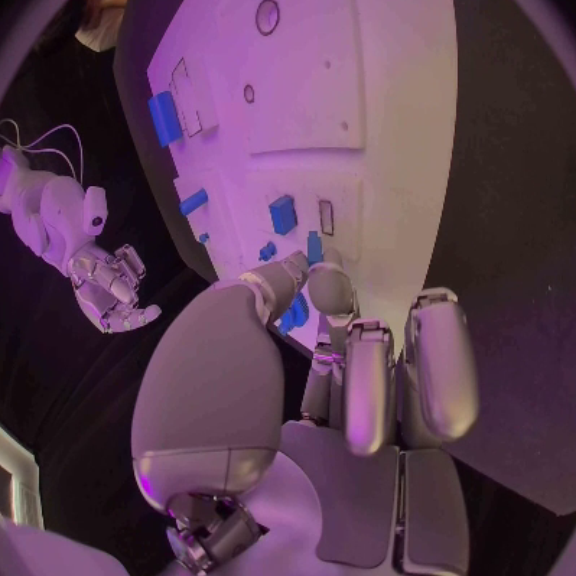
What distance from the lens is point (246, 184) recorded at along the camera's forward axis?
7.80 inches

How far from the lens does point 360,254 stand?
146 millimetres

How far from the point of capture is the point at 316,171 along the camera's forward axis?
5.24 inches

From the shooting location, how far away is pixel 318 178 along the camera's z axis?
132 mm

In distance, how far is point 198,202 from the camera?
0.236 metres

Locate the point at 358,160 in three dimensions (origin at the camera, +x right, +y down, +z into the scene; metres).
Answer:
(0.044, -0.066, 0.111)

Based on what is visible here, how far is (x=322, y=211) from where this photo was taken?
143 mm

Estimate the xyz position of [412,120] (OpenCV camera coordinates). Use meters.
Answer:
(0.064, -0.072, 0.078)

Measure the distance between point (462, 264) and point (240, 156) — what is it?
0.204 metres

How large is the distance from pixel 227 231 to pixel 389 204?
20.9 centimetres

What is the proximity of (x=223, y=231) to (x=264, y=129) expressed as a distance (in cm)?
15.2

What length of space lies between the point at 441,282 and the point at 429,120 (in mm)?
83

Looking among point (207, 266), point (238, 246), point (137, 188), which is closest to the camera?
point (238, 246)

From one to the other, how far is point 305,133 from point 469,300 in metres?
0.145

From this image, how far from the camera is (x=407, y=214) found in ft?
0.348

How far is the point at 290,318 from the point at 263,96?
0.625ft

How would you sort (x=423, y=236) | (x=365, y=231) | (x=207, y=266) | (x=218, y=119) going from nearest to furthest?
(x=423, y=236) < (x=365, y=231) < (x=218, y=119) < (x=207, y=266)

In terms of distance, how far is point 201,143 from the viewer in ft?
0.700

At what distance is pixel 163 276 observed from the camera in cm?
108.9

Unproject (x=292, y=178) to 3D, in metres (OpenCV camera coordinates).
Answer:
(0.003, -0.069, 0.147)

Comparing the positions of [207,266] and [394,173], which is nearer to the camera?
[394,173]

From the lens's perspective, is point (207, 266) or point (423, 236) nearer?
point (423, 236)

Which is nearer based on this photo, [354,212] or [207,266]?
[354,212]
